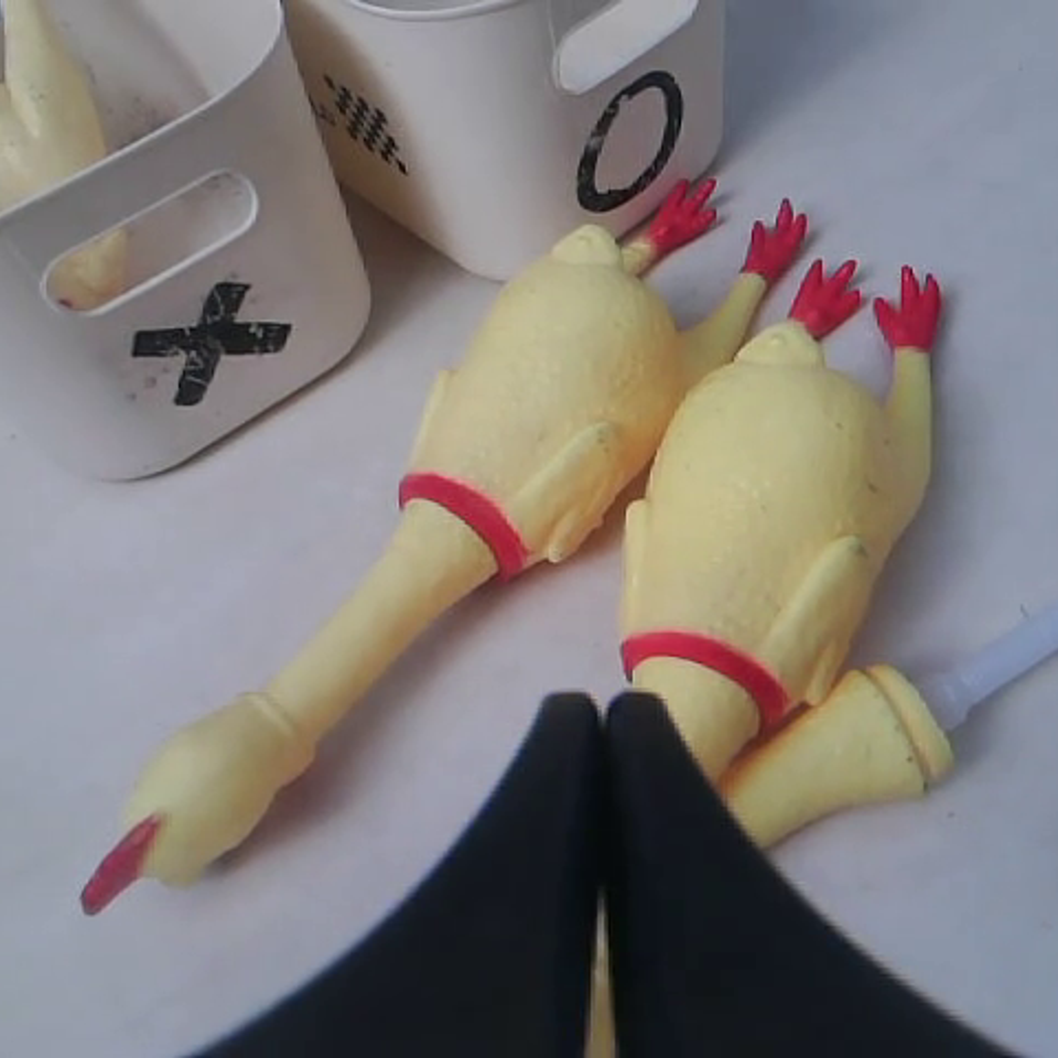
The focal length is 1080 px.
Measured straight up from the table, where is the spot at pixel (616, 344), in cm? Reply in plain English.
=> Its height is 6.7 centimetres.
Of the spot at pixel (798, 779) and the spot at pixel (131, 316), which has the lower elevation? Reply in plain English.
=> It's the spot at pixel (798, 779).
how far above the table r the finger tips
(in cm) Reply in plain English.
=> I'd estimate 23.0 centimetres.
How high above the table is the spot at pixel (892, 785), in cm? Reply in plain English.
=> It's 2.6 centimetres up.
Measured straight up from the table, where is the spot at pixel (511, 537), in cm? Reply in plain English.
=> Its height is 4.2 centimetres.
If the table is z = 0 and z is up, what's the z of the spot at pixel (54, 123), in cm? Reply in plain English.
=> It's 8.9 centimetres up.
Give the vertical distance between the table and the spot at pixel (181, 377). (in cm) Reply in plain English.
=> Its height is 4.9 centimetres.
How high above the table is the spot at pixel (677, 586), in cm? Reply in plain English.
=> Its height is 6.4 centimetres.
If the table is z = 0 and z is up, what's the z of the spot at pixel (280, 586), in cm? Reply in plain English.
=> Its height is 0.0 centimetres.
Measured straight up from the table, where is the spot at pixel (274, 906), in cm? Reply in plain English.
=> Its height is 0.0 centimetres.
